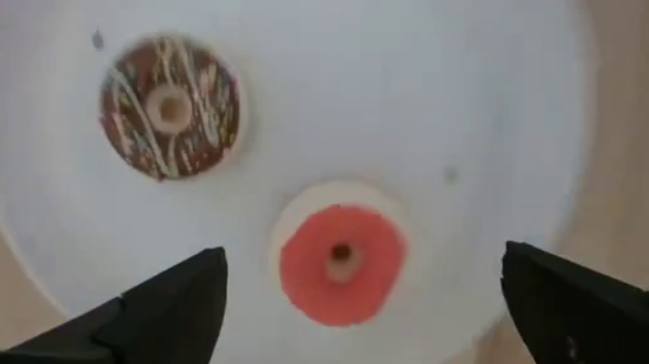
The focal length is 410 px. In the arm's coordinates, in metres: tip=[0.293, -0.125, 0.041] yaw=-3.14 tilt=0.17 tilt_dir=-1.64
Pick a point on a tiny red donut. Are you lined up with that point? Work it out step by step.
Tiny red donut: at (341, 261)
Spot straight below the gripper: (354, 232)
Error right in the image ≈ -0.004 m
Error up in the image ≈ -0.010 m
Image right, in the arm's axes = (cos(yaw), sin(yaw)) = (cos(-3.14), sin(-3.14)) = (-1.000, -0.002)
Image up, in the arm's axes = (-sin(yaw), cos(yaw)) = (0.002, -1.000)
Move = error right × image right + error up × image up = -0.004 × (-1.000, -0.002) + (-0.010) × (0.002, -1.000) = (0.004, 0.010) m
New position = tip + move = (0.293, -0.125) + (0.004, 0.010) = (0.297, -0.115) m
Distance to move = √(0.004² + 0.010²) = 0.011 m
Lined up (within 0.02 m)? 0.011 < 0.02, so yes
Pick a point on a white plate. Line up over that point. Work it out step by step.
White plate: at (447, 65)
Spot straight below the gripper: (354, 232)
Error right in the image ≈ 0.033 m
Error up in the image ≈ 0.053 m
Image right, in the arm's axes = (cos(yaw), sin(yaw)) = (cos(-3.14), sin(-3.14)) = (-1.000, -0.002)
Image up, in the arm's axes = (-sin(yaw), cos(yaw)) = (0.002, -1.000)
Move = error right × image right + error up × image up = 0.033 × (-1.000, -0.002) + 0.053 × (0.002, -1.000) = (-0.033, -0.053) m
New position = tip + move = (0.293, -0.125) + (-0.033, -0.053) = (0.260, -0.178) m
Distance to move = √((-0.033)² + (-0.053)²) = 0.062 m
Lined up already (within 0.02 m)? 0.062 ≥ 0.02, so no
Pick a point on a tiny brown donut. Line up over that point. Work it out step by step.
Tiny brown donut: at (169, 105)
Spot straight below the gripper: (354, 232)
Error right in the image ≈ -0.058 m
Error up in the image ≈ 0.039 m
Image right, in the arm's axes = (cos(yaw), sin(yaw)) = (cos(-3.14), sin(-3.14)) = (-1.000, -0.002)
Image up, in the arm's axes = (-sin(yaw), cos(yaw)) = (0.002, -1.000)
Move = error right × image right + error up × image up = -0.058 × (-1.000, -0.002) + 0.039 × (0.002, -1.000) = (0.058, -0.039) m
New position = tip + move = (0.293, -0.125) + (0.058, -0.039) = (0.351, -0.164) m
Distance to move = √(0.058² + (-0.039)²) = 0.070 m
Lined up already (within 0.02 m)? 0.070 ≥ 0.02, so no
